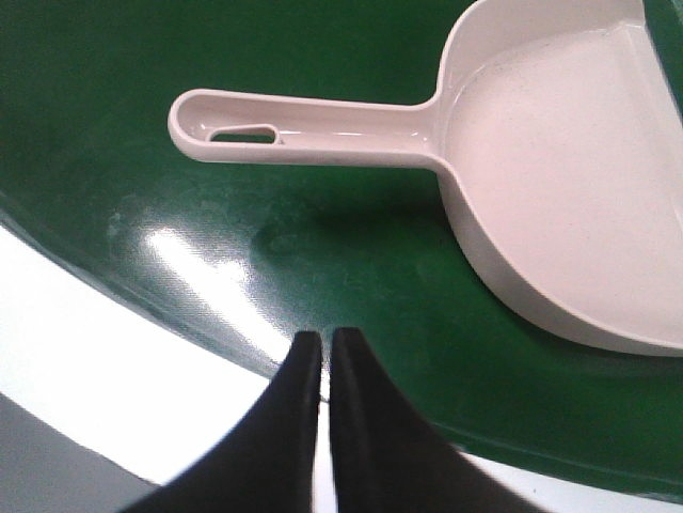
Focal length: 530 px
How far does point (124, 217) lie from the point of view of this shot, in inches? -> 12.2 inches, roughly.
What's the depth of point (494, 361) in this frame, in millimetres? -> It's about 273 millimetres away.
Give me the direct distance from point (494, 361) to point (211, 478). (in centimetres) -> Roughly 23.4 centimetres in a straight line.
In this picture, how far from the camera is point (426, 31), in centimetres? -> I'd estimate 35.9 centimetres.
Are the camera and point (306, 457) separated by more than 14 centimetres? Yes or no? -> No.
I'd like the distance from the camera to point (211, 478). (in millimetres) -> I'd estimate 66 millimetres.
